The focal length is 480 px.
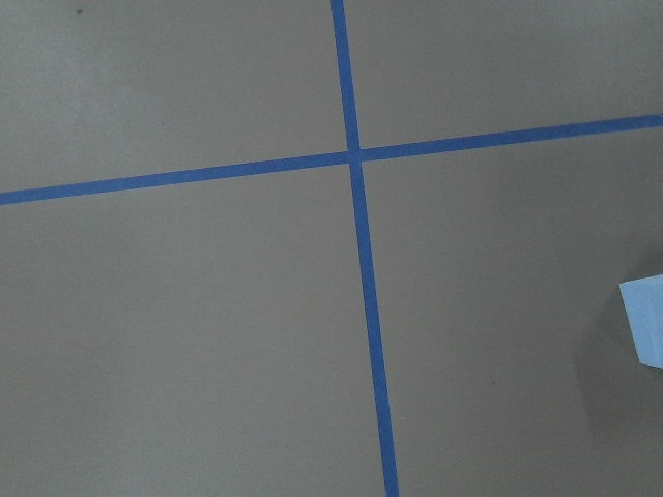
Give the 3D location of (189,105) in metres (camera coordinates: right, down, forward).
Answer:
(-0.118, -0.121, 0.400)

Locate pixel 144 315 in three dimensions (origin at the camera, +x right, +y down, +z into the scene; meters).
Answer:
(-0.151, 0.052, 0.387)

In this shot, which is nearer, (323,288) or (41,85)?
(323,288)

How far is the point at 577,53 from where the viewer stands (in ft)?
1.254

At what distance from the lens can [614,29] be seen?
1.253 feet

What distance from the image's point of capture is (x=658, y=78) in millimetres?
376

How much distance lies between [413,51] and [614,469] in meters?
0.357

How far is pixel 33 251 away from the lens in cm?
39.8

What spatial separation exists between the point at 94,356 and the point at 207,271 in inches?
4.48

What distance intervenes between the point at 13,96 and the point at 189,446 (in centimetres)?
33.0

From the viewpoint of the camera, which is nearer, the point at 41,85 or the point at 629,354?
the point at 629,354

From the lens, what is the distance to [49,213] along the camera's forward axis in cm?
40.0

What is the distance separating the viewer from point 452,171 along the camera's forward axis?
1.250ft

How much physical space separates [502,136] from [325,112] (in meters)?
0.143

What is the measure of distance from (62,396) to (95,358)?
0.132ft

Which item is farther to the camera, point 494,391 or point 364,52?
point 364,52

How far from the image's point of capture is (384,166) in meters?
0.385

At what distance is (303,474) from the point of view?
0.369 metres

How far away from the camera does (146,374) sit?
0.383 m

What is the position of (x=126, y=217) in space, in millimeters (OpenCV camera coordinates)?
(-168, -27, 395)

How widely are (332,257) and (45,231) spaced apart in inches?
9.44
